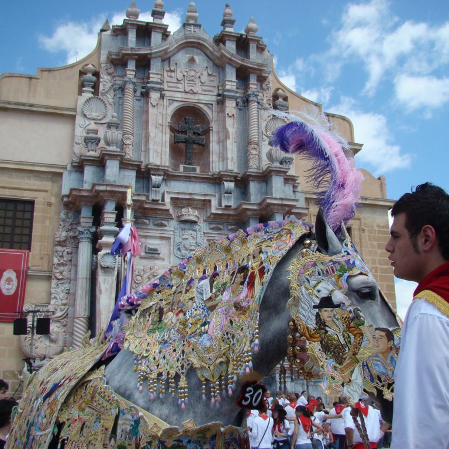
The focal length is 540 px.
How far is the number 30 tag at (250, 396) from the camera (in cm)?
285.4
